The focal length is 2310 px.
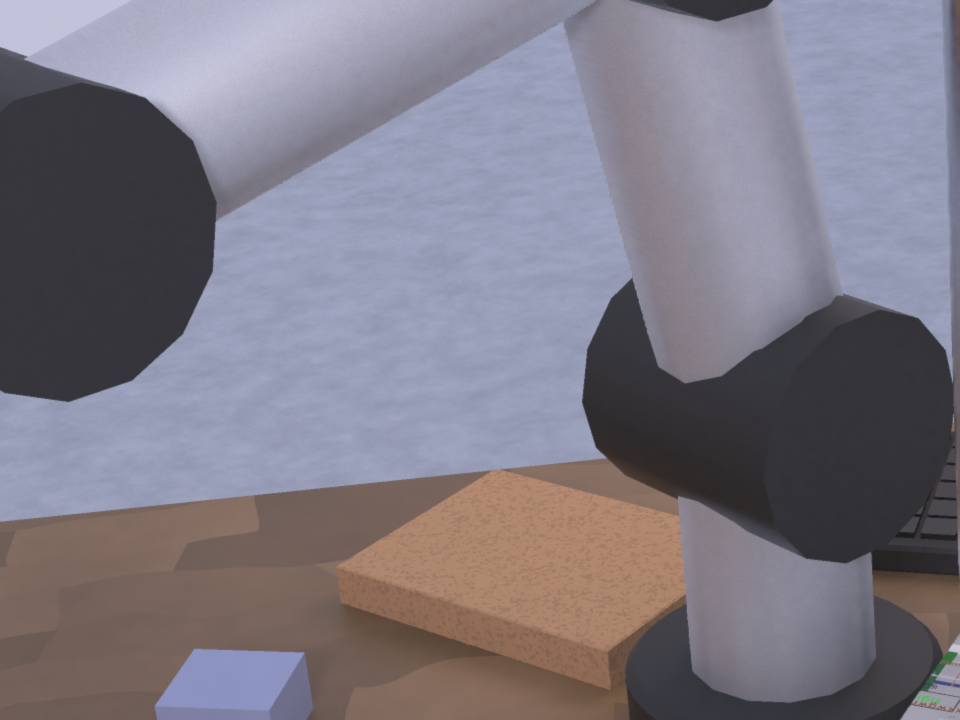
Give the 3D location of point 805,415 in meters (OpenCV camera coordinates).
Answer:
(0.118, 0.020, 0.838)

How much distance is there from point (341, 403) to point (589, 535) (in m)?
2.286

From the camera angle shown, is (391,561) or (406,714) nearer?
(406,714)

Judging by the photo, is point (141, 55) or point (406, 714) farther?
point (406, 714)

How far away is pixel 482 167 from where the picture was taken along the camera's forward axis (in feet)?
14.232

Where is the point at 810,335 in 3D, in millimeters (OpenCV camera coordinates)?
(120, -9, 839)

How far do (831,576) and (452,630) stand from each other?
0.224 m

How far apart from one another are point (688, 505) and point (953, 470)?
10.62 inches

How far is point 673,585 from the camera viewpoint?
1.040 meters

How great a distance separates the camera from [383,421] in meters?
3.290

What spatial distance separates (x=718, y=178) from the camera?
812 mm

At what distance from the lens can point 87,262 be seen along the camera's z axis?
0.702 meters

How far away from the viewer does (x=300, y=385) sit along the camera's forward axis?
3447 millimetres

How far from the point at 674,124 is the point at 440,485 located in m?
0.444

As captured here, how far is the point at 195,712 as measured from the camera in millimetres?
972

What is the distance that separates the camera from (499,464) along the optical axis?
3.115 m

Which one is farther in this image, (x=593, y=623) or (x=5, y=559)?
(x=5, y=559)
